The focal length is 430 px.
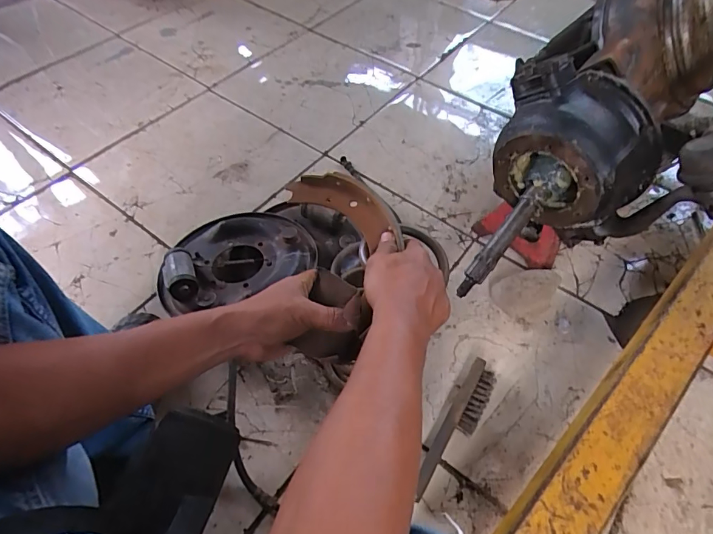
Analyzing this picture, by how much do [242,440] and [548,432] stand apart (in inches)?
18.97

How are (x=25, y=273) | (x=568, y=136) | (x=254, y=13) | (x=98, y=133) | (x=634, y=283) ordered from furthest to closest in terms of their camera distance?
(x=254, y=13) > (x=98, y=133) > (x=634, y=283) > (x=568, y=136) > (x=25, y=273)

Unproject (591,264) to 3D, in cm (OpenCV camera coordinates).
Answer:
(47.3, -0.4, 86.5)

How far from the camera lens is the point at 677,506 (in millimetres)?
631

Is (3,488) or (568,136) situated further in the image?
(568,136)

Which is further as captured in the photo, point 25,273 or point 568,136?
point 568,136

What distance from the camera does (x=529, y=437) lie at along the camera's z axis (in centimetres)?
68.3

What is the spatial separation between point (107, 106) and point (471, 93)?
0.907 m

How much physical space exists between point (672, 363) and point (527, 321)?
243 millimetres

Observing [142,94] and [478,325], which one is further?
[142,94]

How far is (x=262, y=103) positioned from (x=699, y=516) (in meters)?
1.140

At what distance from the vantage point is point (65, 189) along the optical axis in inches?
35.70

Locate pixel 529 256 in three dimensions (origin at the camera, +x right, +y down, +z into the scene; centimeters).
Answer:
(33.8, -2.0, 84.0)

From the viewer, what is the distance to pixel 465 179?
0.976 meters

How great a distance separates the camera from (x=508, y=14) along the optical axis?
1.209 meters

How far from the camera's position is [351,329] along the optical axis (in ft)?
1.402

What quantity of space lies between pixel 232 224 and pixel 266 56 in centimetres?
53.3

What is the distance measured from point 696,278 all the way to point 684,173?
0.292m

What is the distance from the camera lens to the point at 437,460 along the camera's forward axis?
0.659 meters

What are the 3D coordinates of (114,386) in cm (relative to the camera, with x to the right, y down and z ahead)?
(-19.4, 9.6, 34.5)

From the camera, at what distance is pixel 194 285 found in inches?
27.13

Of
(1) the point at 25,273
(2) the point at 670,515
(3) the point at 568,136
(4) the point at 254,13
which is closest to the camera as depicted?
(1) the point at 25,273

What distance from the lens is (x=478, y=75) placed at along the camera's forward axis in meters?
1.199
